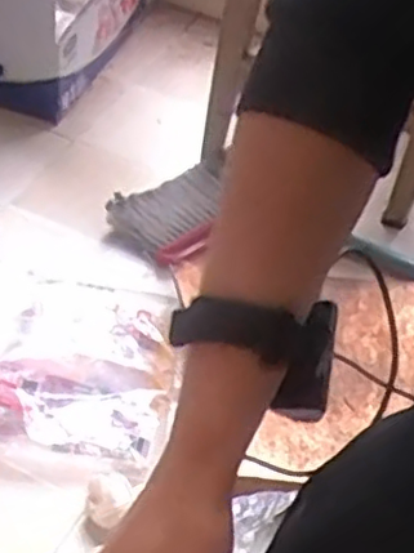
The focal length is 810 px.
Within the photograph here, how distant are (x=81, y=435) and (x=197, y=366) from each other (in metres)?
0.348

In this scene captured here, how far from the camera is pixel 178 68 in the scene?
1236mm

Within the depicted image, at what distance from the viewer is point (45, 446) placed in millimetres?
727

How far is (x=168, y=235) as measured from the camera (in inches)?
37.59

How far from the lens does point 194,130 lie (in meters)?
1.148

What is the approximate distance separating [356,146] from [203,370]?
0.139m

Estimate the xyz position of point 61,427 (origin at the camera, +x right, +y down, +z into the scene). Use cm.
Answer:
(-13.6, 14.0, 73.8)

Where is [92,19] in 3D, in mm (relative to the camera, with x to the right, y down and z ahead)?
(-152, -324, 1109)

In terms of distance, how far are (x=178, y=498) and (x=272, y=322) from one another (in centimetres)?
10.3

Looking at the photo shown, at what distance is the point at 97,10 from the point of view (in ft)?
3.684

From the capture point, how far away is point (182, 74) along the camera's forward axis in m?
1.226

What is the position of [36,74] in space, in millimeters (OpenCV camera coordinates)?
(-237, -274, 1161)

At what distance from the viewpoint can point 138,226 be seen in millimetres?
952

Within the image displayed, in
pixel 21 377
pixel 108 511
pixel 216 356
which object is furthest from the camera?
pixel 21 377

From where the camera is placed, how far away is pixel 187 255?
0.922 m

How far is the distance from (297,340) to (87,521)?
1.108ft

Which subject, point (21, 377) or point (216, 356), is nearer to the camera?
point (216, 356)

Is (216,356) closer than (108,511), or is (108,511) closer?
(216,356)

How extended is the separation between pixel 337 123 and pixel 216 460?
181 mm

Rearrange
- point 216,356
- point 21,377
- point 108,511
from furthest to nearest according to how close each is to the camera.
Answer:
point 21,377
point 108,511
point 216,356

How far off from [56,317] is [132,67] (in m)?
0.552

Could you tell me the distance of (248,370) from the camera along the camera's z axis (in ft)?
1.382
